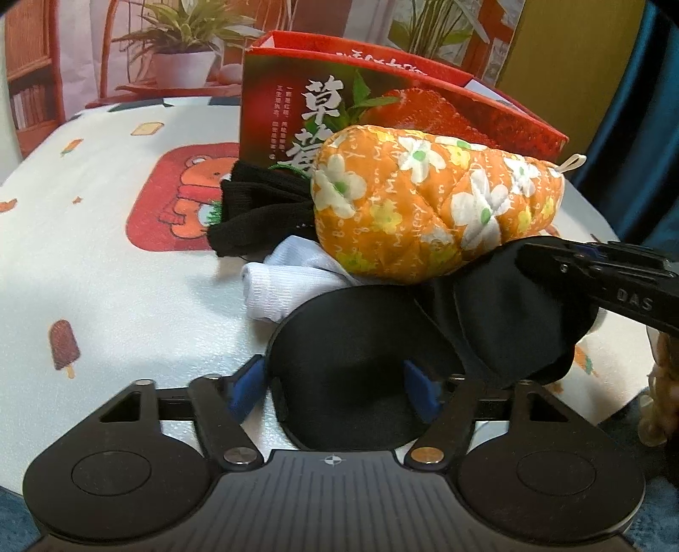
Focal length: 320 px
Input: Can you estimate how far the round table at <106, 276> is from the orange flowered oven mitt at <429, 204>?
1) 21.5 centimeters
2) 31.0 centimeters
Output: 1
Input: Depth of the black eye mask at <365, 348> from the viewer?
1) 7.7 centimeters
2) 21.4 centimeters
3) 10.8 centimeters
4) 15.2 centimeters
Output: 4
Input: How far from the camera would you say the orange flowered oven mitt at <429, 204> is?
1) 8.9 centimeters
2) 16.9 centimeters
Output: 2
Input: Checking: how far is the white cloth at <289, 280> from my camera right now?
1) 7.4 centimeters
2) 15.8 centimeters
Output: 2
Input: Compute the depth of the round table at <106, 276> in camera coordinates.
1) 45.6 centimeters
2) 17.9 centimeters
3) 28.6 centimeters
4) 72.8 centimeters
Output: 2
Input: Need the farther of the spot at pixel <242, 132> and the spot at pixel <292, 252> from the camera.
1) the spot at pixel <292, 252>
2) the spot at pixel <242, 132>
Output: 2
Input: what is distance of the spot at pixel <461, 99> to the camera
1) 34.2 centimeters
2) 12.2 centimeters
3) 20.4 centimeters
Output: 3
